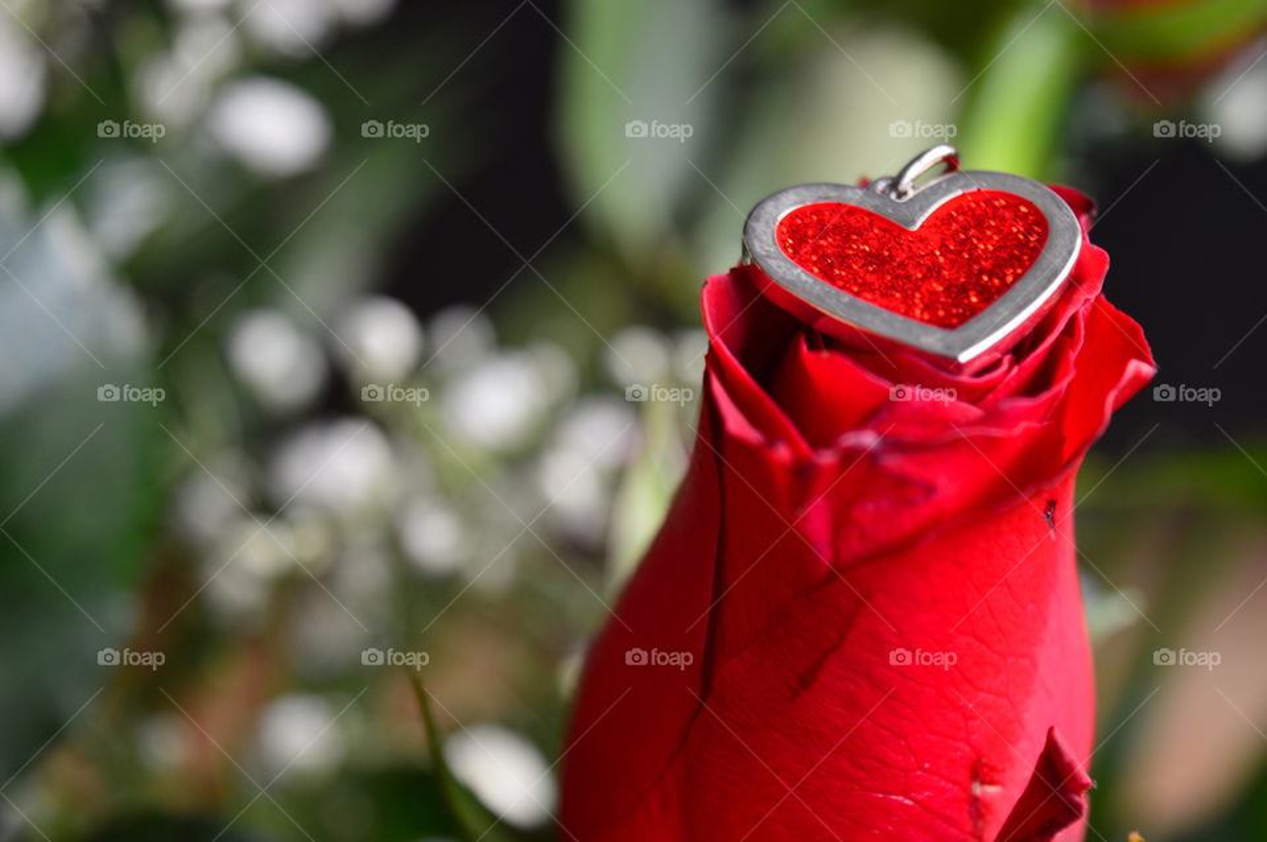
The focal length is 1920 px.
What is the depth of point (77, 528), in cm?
17.1
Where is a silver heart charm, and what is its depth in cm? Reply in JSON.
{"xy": [912, 217], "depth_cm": 13.7}
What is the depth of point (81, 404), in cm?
17.4
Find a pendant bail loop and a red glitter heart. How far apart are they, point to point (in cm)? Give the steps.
Pendant bail loop: pixel (917, 170), depth ≈ 14.2 cm
Red glitter heart: pixel (923, 254), depth ≈ 13.4 cm
Difference in the image plane ≈ 0.7 cm
Depth difference = 14.2 − 13.4 = 0.8 cm
Straight-line distance = √(difference in the image plane² + depth difference²) = √(0.7² + 0.8²) = 1.1 cm
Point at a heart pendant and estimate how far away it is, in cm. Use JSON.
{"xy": [917, 256], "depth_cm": 13.4}
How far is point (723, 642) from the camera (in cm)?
12.8
